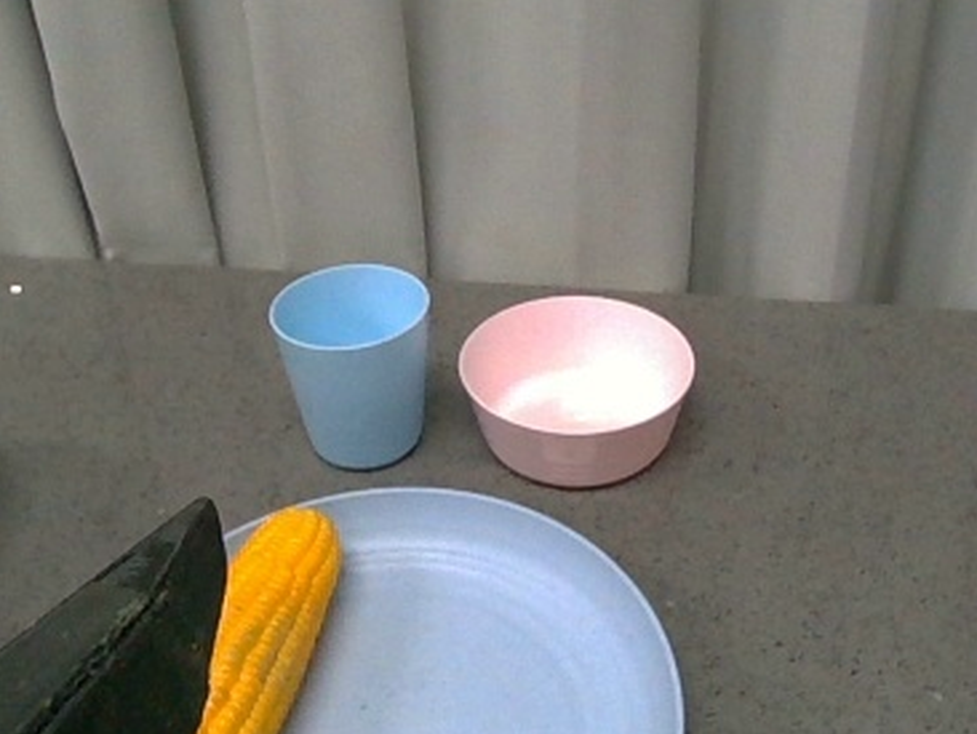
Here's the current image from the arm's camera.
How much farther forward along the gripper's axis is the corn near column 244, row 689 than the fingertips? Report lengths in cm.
17.3

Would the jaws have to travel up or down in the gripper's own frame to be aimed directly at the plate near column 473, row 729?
down

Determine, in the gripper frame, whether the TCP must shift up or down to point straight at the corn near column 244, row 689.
down

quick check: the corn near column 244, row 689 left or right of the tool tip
left

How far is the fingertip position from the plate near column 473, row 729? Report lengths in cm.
33.5

